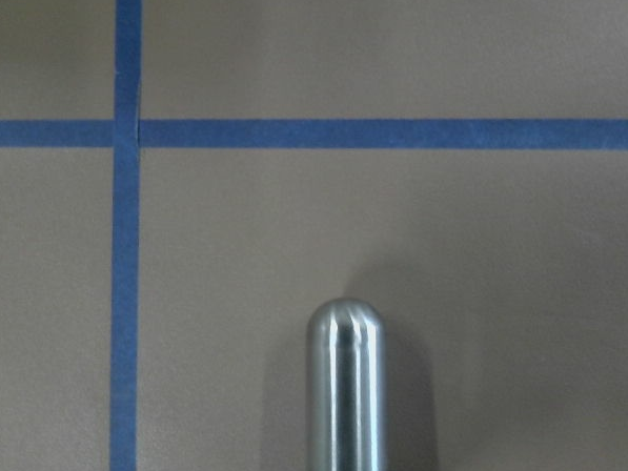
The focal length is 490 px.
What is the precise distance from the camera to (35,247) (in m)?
0.177

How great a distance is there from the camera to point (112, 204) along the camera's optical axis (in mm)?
174

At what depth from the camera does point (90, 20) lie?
17.4 centimetres

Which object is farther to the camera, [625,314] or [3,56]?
[3,56]

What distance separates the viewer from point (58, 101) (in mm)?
176

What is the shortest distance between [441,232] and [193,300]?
0.288 ft

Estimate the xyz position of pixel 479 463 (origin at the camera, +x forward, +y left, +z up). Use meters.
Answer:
(0.161, -0.055, -0.075)

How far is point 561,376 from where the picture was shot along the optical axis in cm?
15.8

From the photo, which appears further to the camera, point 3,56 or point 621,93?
point 3,56

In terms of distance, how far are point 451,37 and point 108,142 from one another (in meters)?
0.123

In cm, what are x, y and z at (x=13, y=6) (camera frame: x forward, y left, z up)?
(17.7, 10.9, 8.3)

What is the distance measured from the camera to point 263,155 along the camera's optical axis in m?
0.168

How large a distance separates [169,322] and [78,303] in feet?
0.115

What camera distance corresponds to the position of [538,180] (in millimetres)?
158

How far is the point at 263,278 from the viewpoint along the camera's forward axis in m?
0.167

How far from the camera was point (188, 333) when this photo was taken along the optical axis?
0.171 metres

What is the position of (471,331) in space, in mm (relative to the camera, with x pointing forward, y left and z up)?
(161, -52, -32)

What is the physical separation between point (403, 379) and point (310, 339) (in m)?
0.038

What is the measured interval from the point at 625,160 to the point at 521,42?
50 mm

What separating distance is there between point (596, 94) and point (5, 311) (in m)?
0.217
